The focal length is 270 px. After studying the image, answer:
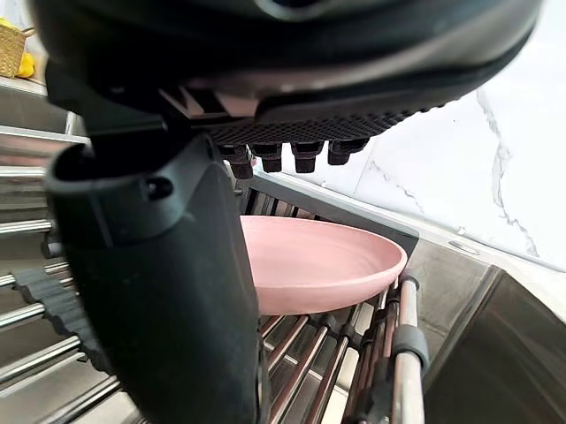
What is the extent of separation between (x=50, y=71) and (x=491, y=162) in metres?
0.46

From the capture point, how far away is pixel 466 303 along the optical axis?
9.75 inches

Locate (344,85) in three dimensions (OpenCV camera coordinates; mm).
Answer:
(10, -25, 50)

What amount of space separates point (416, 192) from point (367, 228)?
175mm

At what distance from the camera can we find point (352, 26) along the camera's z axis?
4.0 centimetres

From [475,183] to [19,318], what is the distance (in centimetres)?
48.0

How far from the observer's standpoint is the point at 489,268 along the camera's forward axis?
9.58 inches

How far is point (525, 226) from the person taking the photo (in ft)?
1.18

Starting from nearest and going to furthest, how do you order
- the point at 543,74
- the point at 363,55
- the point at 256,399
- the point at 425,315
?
the point at 363,55 < the point at 256,399 < the point at 425,315 < the point at 543,74

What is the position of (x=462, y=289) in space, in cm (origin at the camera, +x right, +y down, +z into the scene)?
(16.3, 6.9, 25.0)

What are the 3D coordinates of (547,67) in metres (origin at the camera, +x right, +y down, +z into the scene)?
(0.331, -0.190, 0.331)

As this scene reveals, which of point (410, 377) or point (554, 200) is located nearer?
point (410, 377)

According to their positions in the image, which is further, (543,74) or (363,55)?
(543,74)

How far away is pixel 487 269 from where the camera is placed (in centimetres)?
24.4

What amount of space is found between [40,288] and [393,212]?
15.89 inches

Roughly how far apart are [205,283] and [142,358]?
0.058ft

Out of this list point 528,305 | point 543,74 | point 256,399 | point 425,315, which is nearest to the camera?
point 256,399

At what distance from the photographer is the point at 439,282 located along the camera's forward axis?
0.847 feet

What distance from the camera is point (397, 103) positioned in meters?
0.06

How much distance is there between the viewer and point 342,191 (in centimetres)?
45.1

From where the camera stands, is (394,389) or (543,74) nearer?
(394,389)

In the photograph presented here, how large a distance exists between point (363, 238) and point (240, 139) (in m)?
0.19

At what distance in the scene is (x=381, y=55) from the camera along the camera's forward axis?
4.4cm
